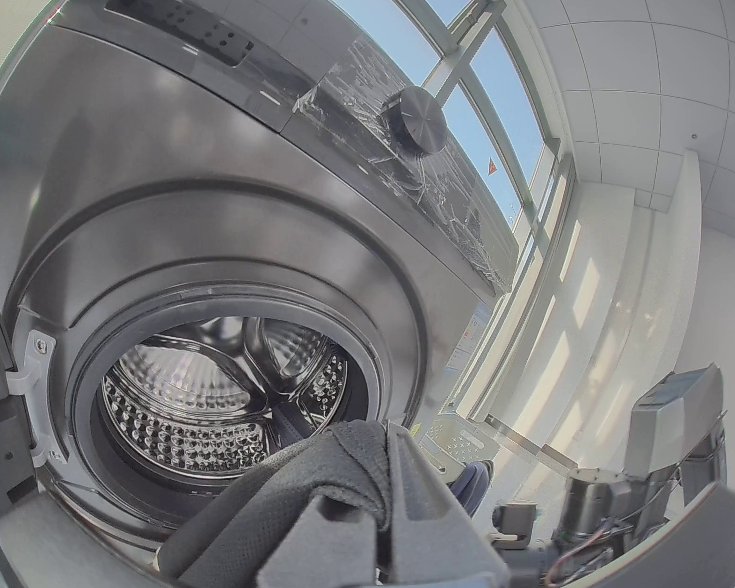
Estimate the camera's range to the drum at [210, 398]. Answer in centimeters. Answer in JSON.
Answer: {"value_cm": 43.6}
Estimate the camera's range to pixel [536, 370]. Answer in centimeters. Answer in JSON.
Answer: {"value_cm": 192.7}
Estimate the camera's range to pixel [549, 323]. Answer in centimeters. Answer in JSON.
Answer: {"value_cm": 197.1}
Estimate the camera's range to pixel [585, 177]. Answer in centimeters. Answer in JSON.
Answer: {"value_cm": 197.9}
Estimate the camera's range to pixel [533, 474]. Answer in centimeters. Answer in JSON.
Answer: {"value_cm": 161.5}
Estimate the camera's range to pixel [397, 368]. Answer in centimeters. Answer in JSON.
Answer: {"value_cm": 28.2}
